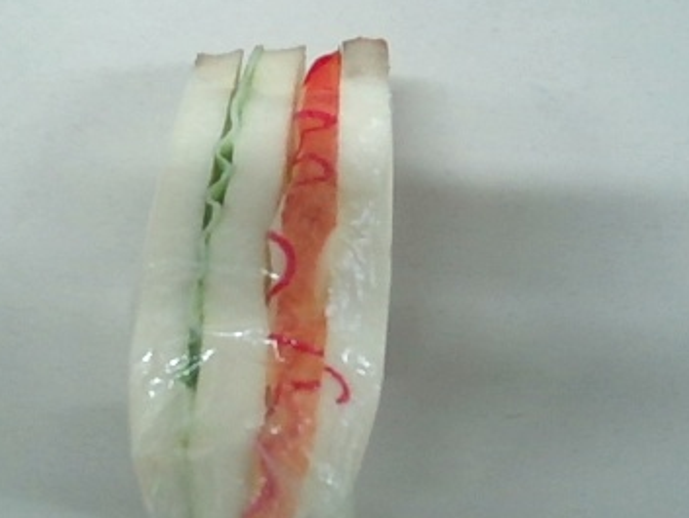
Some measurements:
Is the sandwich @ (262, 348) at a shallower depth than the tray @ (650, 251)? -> Yes.
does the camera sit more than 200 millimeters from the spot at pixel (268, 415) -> No.
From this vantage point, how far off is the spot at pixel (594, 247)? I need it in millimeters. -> It's roughly 241 millimeters from the lens.
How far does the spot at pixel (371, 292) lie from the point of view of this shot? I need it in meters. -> 0.151 meters or so.
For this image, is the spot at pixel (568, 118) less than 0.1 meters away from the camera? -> No.
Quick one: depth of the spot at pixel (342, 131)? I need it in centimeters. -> It's 17.0 centimeters away.
